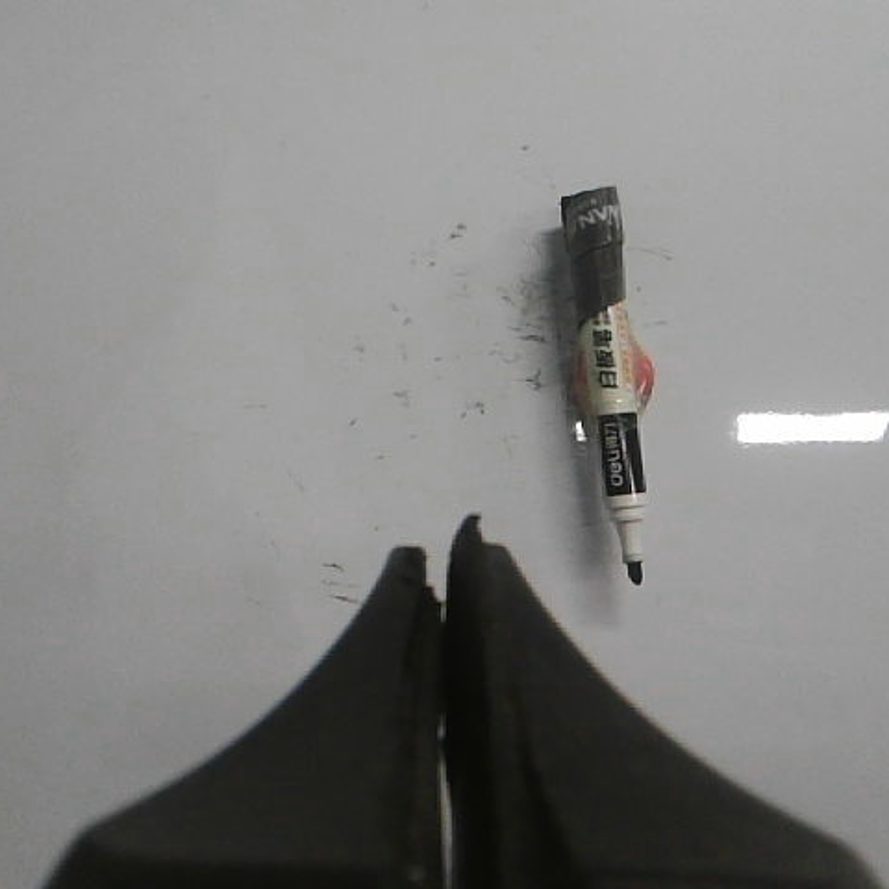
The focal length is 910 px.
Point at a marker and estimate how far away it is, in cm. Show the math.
Location: (613, 369)
Opposite edges: (598, 190), (631, 581)
Apparent size = sqrt((631 - 598)^2 + (581 - 190)^2) = 392 px
Real size: about 13.7 cm
Depth = focal length * real size / apparent size = 910 * 13.7 / 392 = 31.8 cm
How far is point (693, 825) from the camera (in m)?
0.062
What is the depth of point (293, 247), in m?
0.354
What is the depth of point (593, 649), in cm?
33.5
